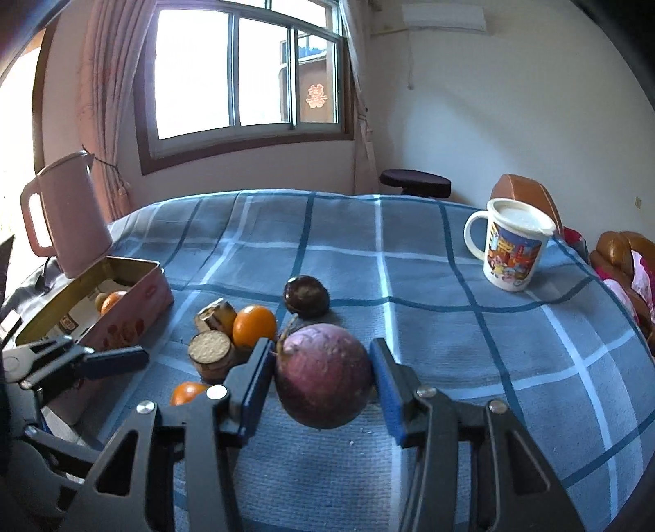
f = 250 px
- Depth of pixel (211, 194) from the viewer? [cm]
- 41.5 centimetres
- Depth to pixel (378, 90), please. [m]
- 1.942 metres
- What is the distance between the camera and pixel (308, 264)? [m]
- 0.309 metres
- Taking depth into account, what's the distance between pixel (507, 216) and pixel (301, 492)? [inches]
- 13.4 inches
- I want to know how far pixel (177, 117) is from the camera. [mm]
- 972 millimetres
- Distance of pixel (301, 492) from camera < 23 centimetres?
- Yep
